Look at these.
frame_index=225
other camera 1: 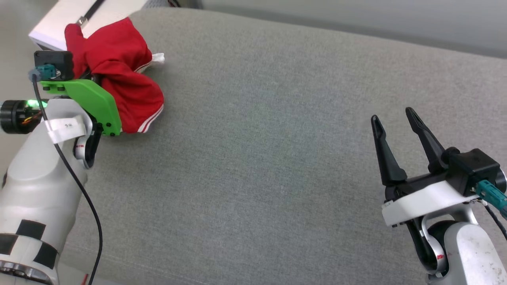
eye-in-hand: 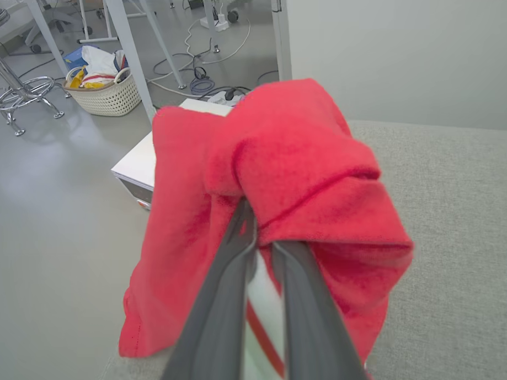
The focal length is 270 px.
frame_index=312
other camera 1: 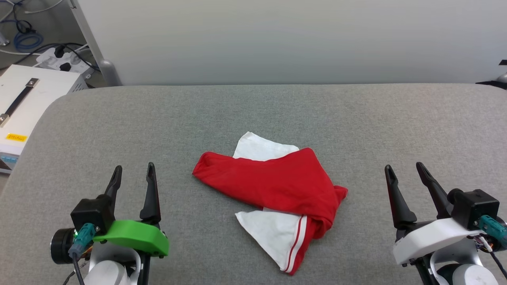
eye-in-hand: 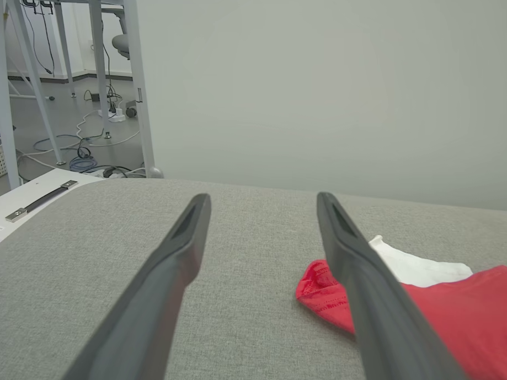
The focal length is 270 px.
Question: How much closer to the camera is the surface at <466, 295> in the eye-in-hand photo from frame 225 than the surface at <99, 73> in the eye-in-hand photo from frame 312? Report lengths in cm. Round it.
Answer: 111 cm

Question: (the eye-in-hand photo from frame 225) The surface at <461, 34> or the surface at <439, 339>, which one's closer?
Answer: the surface at <439, 339>

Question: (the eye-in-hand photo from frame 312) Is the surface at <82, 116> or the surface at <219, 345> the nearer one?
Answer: the surface at <219, 345>

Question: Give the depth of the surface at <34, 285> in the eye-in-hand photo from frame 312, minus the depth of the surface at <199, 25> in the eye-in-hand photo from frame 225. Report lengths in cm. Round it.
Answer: -146 cm

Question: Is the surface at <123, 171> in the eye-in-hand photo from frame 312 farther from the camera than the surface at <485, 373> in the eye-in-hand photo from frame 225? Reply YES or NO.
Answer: YES

